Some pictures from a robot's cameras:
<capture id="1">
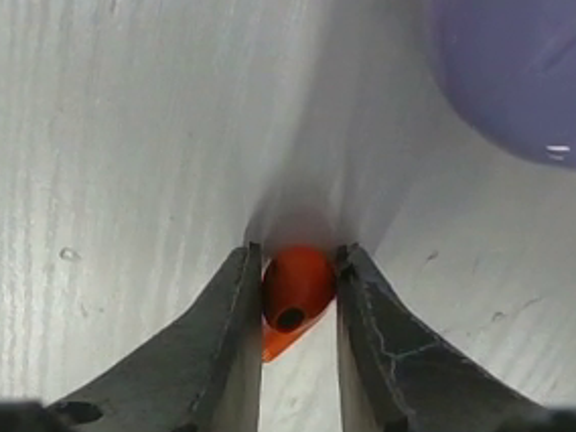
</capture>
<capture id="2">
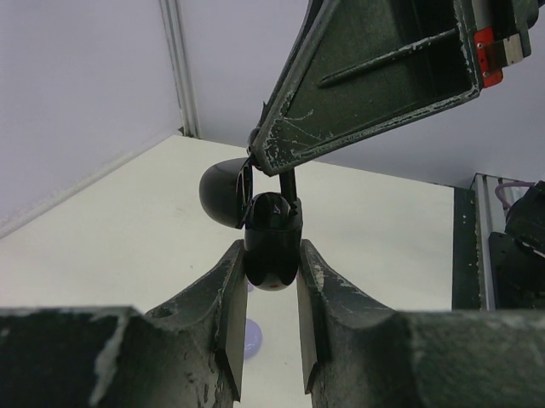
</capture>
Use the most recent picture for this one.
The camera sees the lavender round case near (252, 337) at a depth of 384 millimetres.
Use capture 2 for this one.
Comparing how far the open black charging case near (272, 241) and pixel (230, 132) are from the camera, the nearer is the open black charging case near (272, 241).
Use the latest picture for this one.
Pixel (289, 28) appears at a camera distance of 700 millimetres.
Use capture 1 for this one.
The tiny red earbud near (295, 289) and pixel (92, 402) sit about 69 millimetres from each other.
